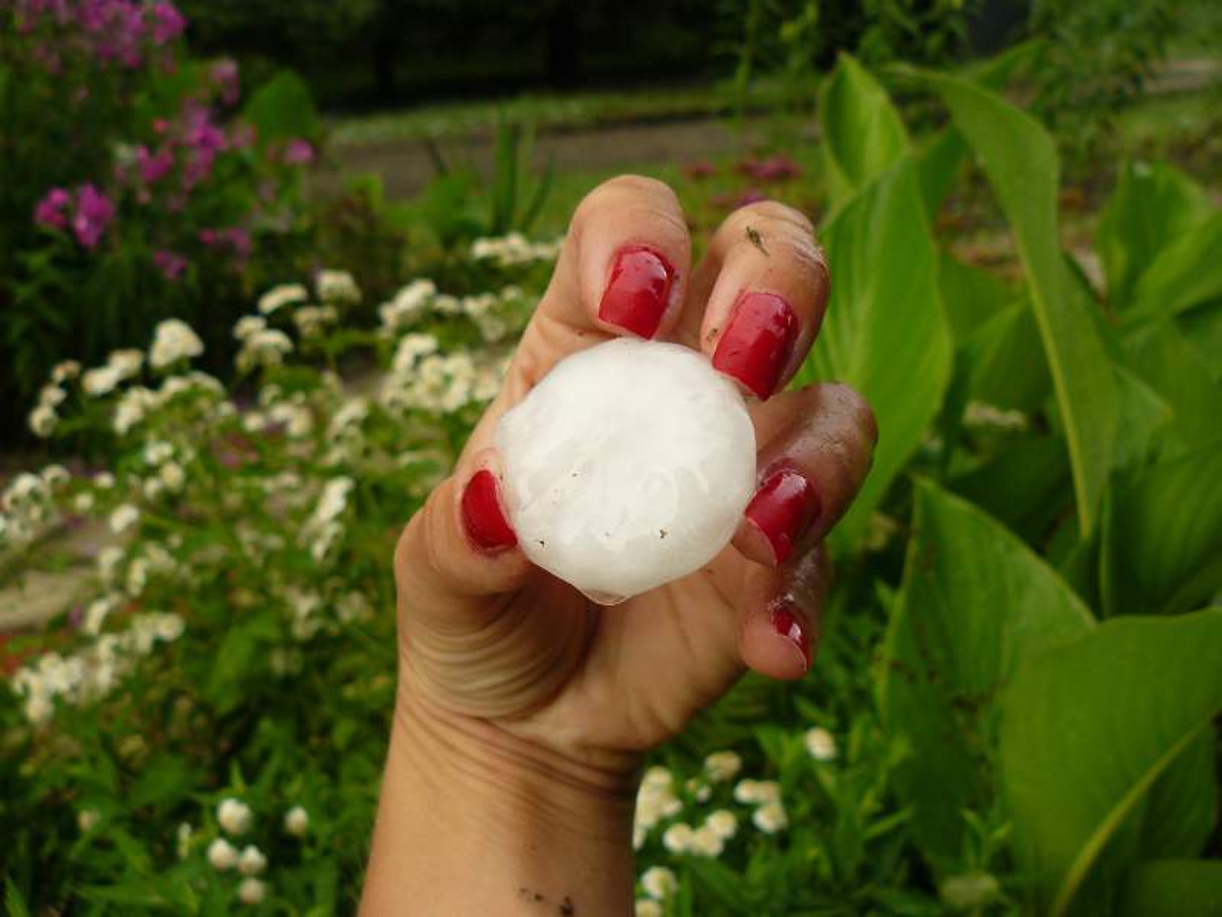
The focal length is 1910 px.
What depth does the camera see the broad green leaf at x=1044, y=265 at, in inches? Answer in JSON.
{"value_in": 37.3}

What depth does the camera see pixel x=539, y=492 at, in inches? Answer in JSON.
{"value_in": 24.4}

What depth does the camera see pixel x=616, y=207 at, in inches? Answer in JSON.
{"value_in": 25.7}

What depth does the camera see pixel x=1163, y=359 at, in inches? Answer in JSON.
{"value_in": 42.4}

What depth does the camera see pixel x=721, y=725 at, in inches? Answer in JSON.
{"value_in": 40.1}

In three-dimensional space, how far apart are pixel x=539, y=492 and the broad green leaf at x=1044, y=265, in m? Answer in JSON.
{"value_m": 0.418}

